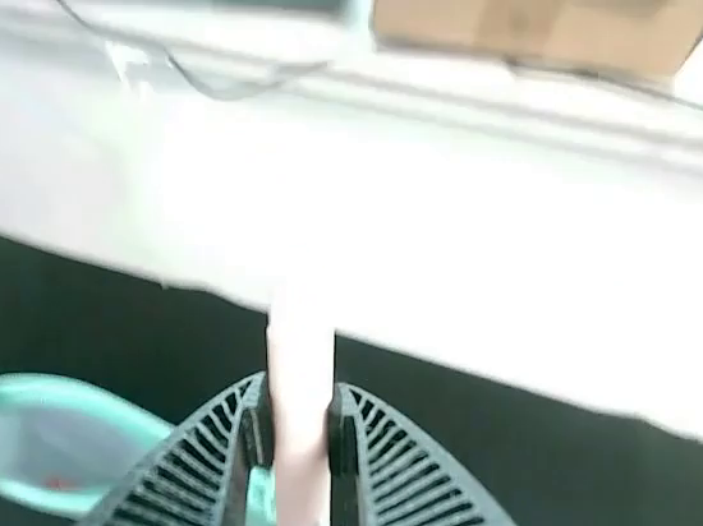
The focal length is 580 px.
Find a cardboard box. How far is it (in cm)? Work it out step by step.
Location: (647, 38)
Endpoints: (384, 39), (699, 39)
Apparent span = 699 - 384 = 315 px
True span ≈ 15.0 cm
Distance from the camera = focal length * true span / apparent span = 580 * 15.0 / 315 = 27.6 cm
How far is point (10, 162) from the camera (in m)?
0.565
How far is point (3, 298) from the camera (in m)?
0.576
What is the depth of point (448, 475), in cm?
9.9
